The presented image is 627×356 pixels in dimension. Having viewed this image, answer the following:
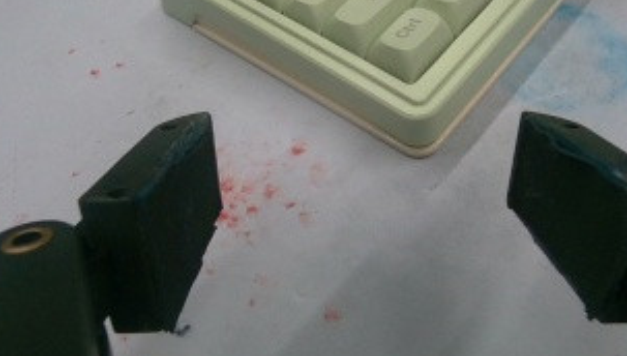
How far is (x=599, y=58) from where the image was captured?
0.475 ft

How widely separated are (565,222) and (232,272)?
0.094 meters

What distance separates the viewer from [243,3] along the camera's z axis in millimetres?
162

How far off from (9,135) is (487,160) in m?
0.192

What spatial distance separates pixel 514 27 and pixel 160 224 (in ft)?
0.400

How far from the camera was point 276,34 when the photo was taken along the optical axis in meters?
0.154

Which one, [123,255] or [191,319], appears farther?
[191,319]

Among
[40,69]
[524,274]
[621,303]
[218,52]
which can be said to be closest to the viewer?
[621,303]

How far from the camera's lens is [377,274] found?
0.129 m

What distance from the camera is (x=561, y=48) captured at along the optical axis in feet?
0.494

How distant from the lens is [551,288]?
0.115 meters

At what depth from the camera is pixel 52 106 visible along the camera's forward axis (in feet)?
0.656

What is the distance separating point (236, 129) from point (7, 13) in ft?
0.559

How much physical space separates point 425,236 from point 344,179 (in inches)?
1.28

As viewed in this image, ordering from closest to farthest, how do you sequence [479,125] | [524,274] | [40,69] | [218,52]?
[524,274], [479,125], [218,52], [40,69]

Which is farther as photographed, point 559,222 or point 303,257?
point 303,257

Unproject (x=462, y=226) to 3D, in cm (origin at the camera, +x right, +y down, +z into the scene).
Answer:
(4.4, 1.4, 12.9)

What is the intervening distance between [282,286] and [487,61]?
0.094m

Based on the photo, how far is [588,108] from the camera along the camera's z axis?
137 millimetres

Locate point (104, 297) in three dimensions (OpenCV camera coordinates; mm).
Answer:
(-35, 20, 78)

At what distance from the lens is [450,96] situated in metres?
0.130

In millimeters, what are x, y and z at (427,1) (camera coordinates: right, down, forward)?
(36, -56, 138)

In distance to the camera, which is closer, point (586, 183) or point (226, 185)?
point (586, 183)
